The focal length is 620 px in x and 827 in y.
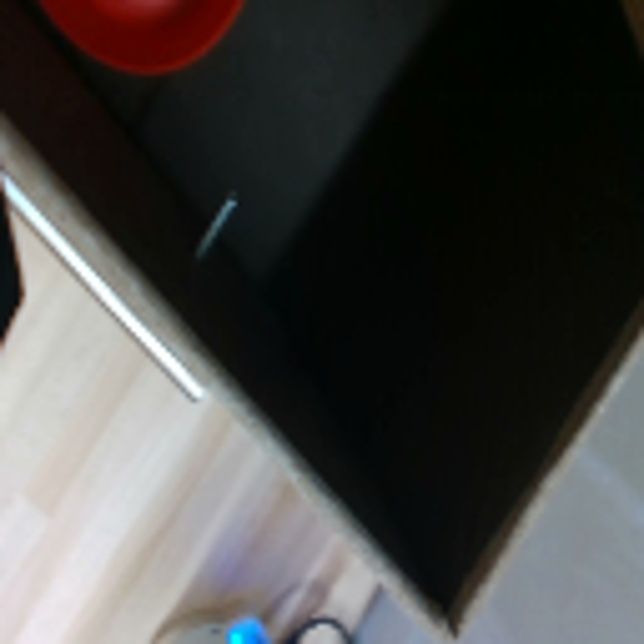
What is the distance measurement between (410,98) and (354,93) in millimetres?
36

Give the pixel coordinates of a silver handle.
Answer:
[108, 299]

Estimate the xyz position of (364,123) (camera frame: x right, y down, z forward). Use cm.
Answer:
(2.6, -9.3, 39.3)

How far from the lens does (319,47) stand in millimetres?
377

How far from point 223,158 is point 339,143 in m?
0.073

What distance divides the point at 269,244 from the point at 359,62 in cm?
10.1

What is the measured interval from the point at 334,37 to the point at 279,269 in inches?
4.36

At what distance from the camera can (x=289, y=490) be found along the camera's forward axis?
25.48 inches

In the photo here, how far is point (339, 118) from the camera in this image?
390mm

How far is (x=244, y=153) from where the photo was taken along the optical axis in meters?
0.375

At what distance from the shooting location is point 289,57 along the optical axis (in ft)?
1.224

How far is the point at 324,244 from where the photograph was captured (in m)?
0.394

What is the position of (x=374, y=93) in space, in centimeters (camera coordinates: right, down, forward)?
(3.3, -10.7, 39.3)

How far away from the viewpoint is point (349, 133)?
0.392 metres

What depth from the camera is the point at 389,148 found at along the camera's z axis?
397 mm
